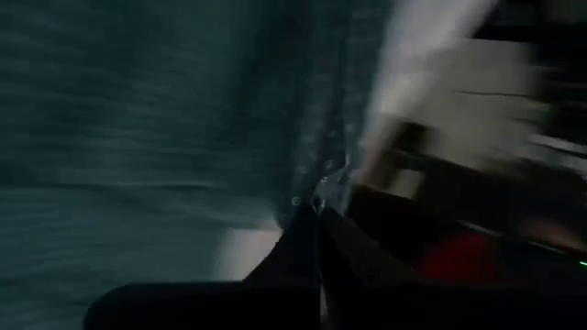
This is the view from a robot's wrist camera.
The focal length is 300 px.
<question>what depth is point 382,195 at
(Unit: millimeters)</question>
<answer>353 millimeters</answer>
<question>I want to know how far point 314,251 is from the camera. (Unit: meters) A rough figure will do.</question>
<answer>0.07 meters</answer>
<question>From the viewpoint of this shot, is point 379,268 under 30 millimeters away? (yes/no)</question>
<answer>no</answer>
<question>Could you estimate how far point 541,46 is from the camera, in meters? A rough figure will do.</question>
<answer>0.57 meters</answer>
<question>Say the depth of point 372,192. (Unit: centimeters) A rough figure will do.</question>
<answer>35 centimeters</answer>
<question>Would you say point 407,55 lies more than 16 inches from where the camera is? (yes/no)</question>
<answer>no</answer>
